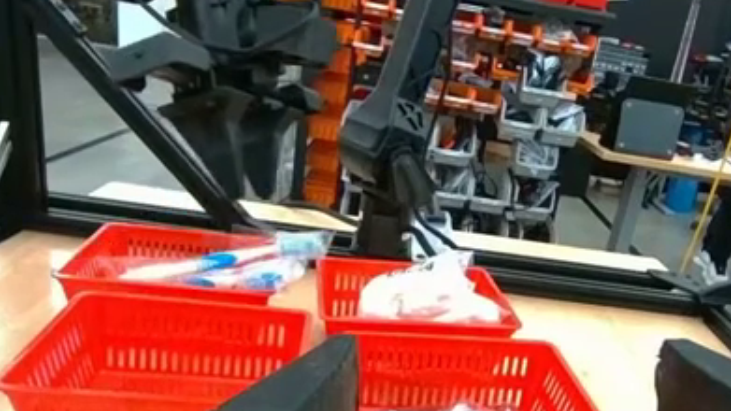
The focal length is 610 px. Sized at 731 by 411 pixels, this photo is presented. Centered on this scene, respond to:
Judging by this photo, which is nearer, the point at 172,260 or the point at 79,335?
the point at 79,335

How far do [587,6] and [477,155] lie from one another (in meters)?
0.651

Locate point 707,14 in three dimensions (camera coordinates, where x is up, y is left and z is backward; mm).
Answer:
(1493, -2654, -4487)

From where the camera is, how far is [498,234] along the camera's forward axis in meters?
2.292

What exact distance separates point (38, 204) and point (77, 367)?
30.0cm

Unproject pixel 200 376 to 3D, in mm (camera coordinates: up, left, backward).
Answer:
(-120, 113, -430)

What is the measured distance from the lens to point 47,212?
0.652 metres

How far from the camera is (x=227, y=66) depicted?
450mm

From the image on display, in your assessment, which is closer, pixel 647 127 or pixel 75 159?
pixel 647 127

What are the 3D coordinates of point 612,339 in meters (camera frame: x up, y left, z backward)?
(-0.130, -0.241, -0.556)

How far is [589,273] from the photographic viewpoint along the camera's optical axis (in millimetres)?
676

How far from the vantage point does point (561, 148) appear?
86.33 inches

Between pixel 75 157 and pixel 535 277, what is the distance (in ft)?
10.876

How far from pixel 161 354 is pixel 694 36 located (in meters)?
5.128

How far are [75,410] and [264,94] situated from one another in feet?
0.842

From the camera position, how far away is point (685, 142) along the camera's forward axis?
2.298 meters

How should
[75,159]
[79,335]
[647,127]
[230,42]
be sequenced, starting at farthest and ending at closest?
[75,159] > [647,127] > [230,42] > [79,335]

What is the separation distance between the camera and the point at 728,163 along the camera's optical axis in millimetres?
2154

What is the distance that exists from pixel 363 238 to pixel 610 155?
1.668m

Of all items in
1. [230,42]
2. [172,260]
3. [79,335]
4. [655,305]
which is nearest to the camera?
[79,335]

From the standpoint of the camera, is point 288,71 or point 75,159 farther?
point 75,159

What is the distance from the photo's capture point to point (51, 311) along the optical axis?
50.4 centimetres

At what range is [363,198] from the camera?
0.639 meters
